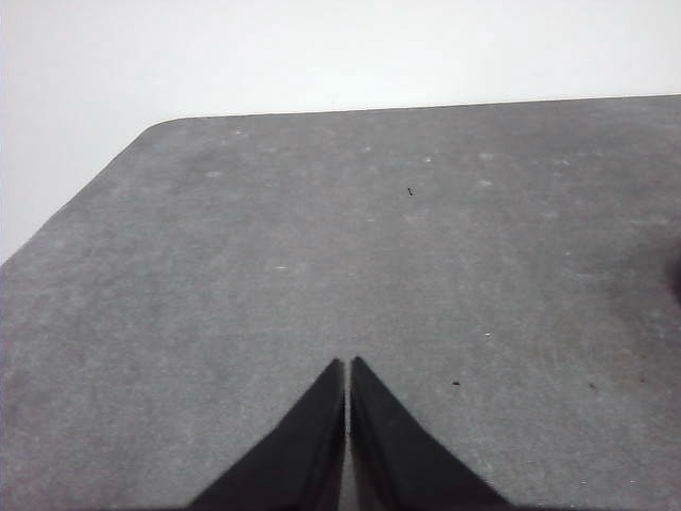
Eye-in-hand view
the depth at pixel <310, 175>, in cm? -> Estimated at 51.5 centimeters.
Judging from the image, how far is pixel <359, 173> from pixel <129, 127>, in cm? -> approx 38.7 centimeters
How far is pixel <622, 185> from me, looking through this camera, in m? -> About 0.459 meters from the camera.
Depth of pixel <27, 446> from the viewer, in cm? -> Looks like 25.0 centimeters.
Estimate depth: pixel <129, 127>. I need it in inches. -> 27.7 inches from the camera.
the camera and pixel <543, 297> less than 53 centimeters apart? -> Yes
